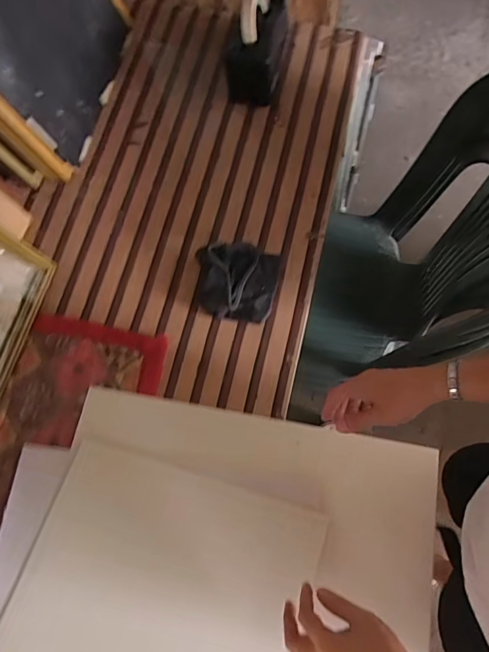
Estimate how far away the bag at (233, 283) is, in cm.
70.4
